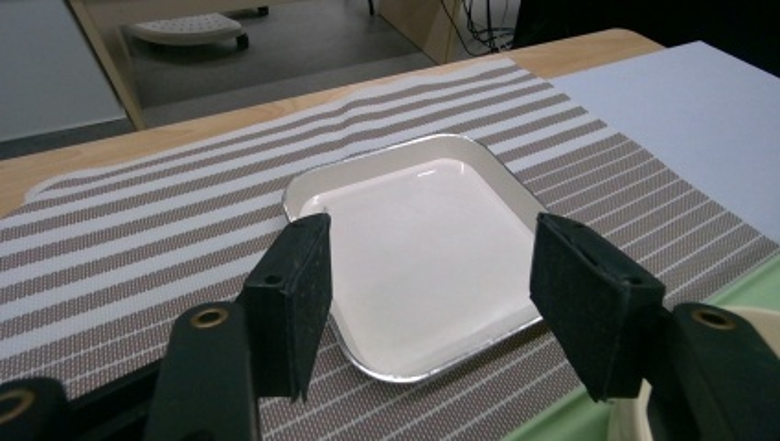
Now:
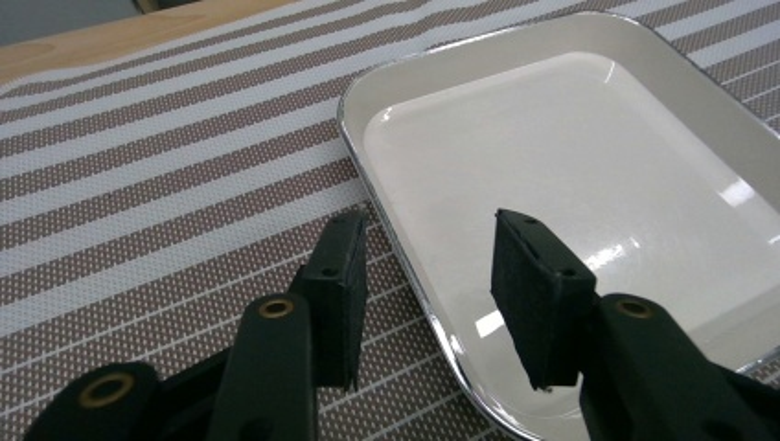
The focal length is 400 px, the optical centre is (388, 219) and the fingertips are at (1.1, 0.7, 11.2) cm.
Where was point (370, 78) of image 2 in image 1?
[304, 177]
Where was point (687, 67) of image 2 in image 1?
[504, 171]
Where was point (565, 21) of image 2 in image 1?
[432, 140]
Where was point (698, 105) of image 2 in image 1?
[511, 194]
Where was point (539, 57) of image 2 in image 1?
[418, 162]
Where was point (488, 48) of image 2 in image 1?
[382, 158]
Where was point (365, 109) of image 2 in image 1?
[301, 196]
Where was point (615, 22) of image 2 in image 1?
[463, 142]
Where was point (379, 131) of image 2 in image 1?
[311, 210]
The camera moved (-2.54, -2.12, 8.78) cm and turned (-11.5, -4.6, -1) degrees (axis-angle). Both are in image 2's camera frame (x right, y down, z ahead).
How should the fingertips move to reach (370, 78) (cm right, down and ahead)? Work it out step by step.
In image 1: (304, 177)
Lens distortion: small
Corrected for the turn = (304, 177) rotated by (11.5, 4.6, 1) degrees = (336, 93)
Shift in x = 336 - 370 = -34 px
Pixels from centre = 336 - 388 = -52 px
Depth = (focal length * move right - pixels from centre * move ahead) / shift = (400 * (-2.54) - (-52) * 8.78) / (-34) = (-1016 - (-456.56)) / (-34) = -559.44 / (-34) = 16.5 cm
Right of the camera = (x - centre x) * depth / focal length = (370 - 388) * 16.5 / 400 = -0.7 cm
Down from the camera = (y - centre y) * depth / focal length = (78 - 219) * 16.5 / 400 = -5.8 cm
From the fingertips = (right, down, depth) - fingertips = (-0.7, -5.8, 16.5) - (1.1, 0.7, 11.2) = (-1.8, -6.5, 5.3) cm
Would the fingertips close on that exact spot? no
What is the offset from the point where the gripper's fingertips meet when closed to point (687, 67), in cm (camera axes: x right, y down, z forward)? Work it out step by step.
In image 1: (504, 171)
Lens distortion: small
Corrected for the turn = (504, 171) rotated by (11.5, 4.6, 1) degrees = (548, 86)
Shift in x = 548 - 687 = -139 px
Pixels from centre = 548 - 388 = 160 px
Depth = (focal length * move right - pixels from centre * move ahead) / shift = (400 * (-2.54) - 160 * 8.78) / (-139) = (-1016 - 1404.8) / (-139) = -2420.8 / (-139) = 17.4 cm
Right of the camera ~ 13.2 cm
Down from the camera ~ -6.7 cm
From the fingertips = (right, down, depth) - fingertips = (13.2, -6.7, 17.4) - (1.1, 0.7, 11.2) = (12.1, -7.4, 6.2) cm
Would the fingertips close on that exact spot? no
